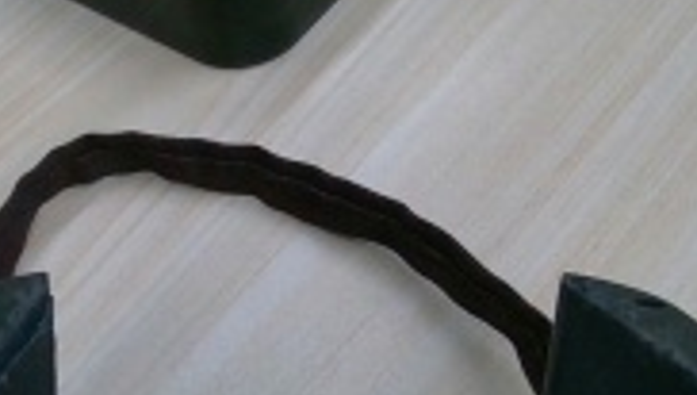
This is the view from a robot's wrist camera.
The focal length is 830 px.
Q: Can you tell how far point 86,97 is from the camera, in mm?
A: It's about 211 millimetres away.
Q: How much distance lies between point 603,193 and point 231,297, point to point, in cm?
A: It comes to 8.4 centimetres.
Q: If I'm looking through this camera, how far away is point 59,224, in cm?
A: 18.9 centimetres.
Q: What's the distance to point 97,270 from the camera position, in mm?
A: It's roughly 182 millimetres from the lens.
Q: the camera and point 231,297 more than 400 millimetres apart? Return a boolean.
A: false
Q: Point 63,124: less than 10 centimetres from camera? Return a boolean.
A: false
